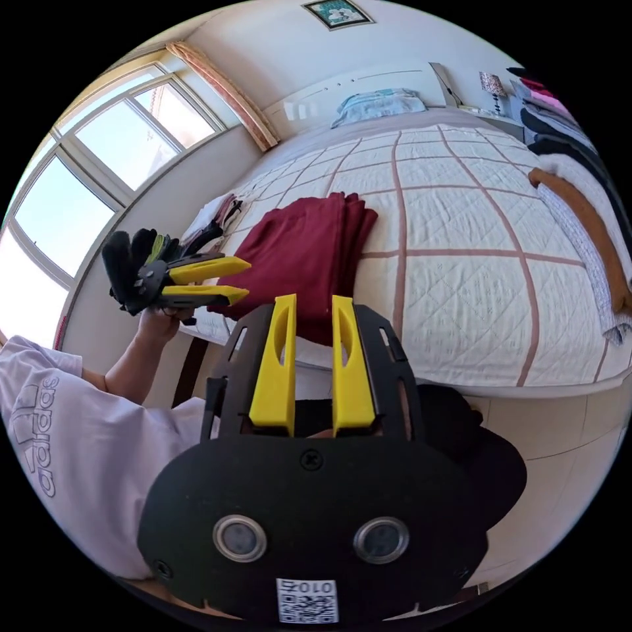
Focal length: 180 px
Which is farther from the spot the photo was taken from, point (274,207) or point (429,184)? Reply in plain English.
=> The more distant is point (274,207).
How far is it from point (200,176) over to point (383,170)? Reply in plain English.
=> My estimate is 175.0 cm.
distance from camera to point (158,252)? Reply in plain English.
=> Around 73.9 cm.
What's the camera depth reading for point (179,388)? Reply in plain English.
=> I'd say 134.6 cm.
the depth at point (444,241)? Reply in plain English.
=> I'd say 24.1 cm.
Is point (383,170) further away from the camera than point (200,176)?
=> no
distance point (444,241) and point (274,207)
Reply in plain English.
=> I'd say 58.7 cm.
